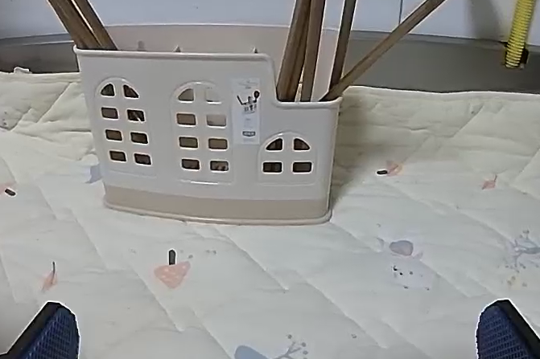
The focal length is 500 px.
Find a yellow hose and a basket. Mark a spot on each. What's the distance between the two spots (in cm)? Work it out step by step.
Yellow hose: pixel (523, 33), depth ≈ 44.0 cm
Basket: pixel (192, 134), depth ≈ 35.8 cm
Offset in the image plane ≈ 32.9 cm
Depth offset = 44.0 - 35.8 = 8.2 cm
Straight-line distance = √(offset in the image plane² + depth offset²) = √(32.9² + 8.2²) = 33.9 cm
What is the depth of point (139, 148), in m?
0.374
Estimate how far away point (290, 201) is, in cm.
38.9
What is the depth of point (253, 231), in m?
0.388
